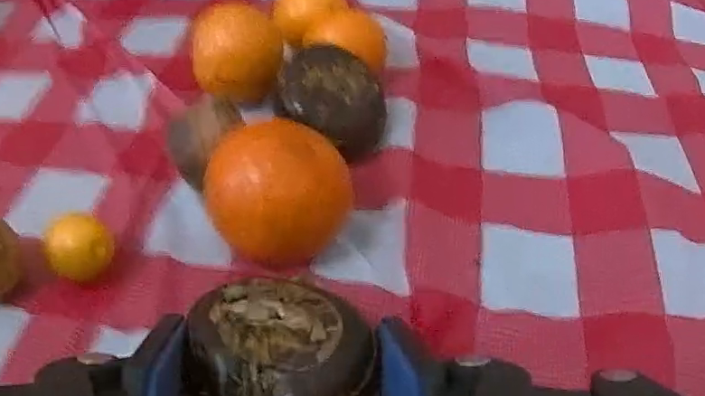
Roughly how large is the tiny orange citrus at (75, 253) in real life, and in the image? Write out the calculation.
True size ~ 2.0 cm
Edge pixels: (66, 281), (90, 214)
Size in the image = sqrt((90 - 66)**2 + (281 - 214)**2) = 71 px
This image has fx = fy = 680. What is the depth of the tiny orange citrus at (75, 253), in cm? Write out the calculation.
Depth = focal length * true size / size in the image = 680 * 2.0 / 71 = 19.2 cm
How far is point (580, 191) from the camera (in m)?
0.210
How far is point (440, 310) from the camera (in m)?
0.176
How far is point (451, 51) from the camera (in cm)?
28.3
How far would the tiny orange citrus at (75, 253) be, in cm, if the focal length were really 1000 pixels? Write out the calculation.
Depth = focal length * true size / size in the image = 1000 * 2.0 / 71 = 28.2 cm
